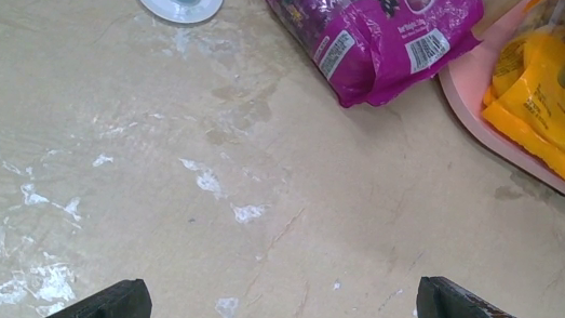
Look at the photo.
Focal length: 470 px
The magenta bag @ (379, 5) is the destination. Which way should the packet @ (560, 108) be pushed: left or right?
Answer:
left
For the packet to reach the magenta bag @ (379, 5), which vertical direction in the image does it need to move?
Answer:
up
